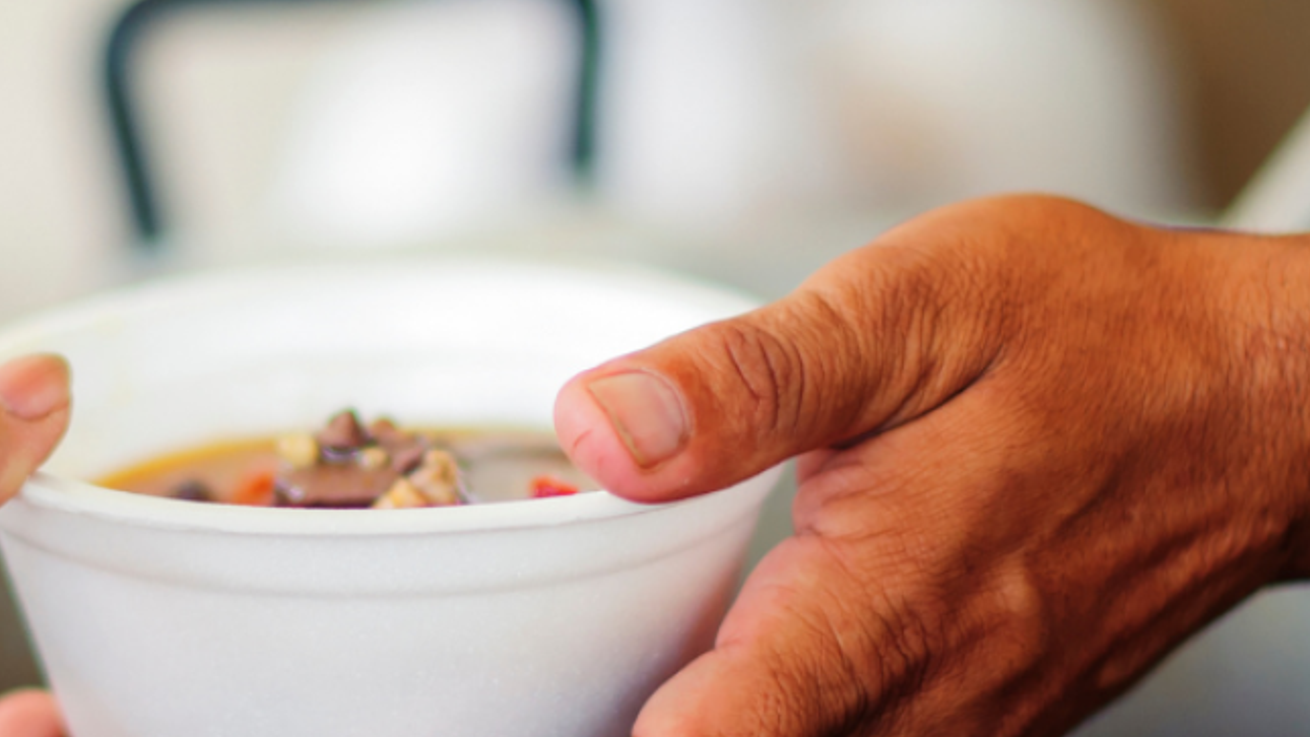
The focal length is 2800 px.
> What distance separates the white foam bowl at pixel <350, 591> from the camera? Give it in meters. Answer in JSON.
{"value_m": 0.427}
